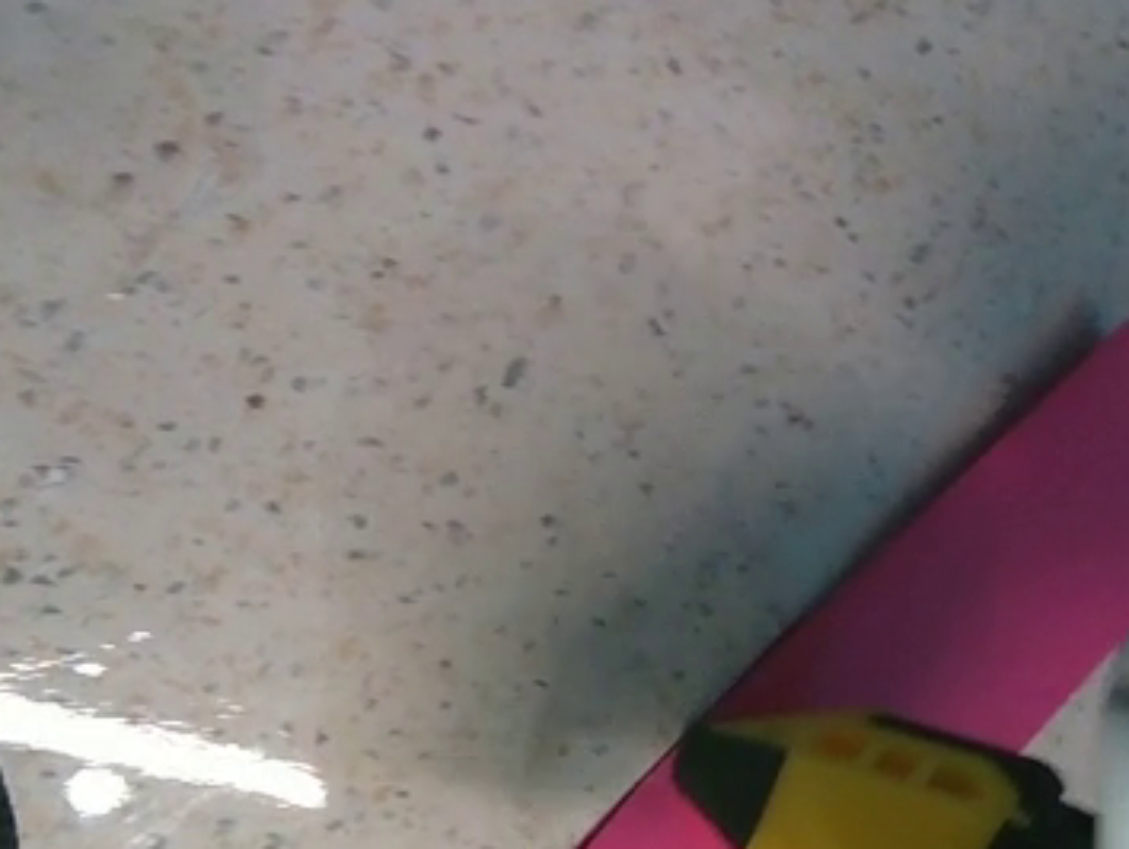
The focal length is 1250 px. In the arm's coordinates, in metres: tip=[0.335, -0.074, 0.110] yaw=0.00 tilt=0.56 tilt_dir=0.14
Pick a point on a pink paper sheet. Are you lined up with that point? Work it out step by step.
Pink paper sheet: at (971, 627)
Spot straight below the gripper: (225, 353)
Error right in the picture ≈ 0.157 m
Error up in the picture ≈ -0.100 m
Picture right, in the arm's axes = (cos(yaw), sin(yaw)) = (cos(0.00), sin(0.00)) = (1.000, 0.000)
Picture up, in the arm's axes = (-sin(yaw), cos(yaw)) = (0.000, 1.000)
Move = error right * picture right + error up * picture up = 0.157 * (1.000, 0.000) + (-0.100) * (0.000, 1.000) = (0.157, -0.100) m
New position = tip + move = (0.335, -0.074) + (0.157, -0.100) = (0.492, -0.174) m
Distance to move = sqrt(0.157^2 + (-0.100)^2) = 0.186 m
Lined up (within 0.02 m)? 0.186 >= 0.02, so no
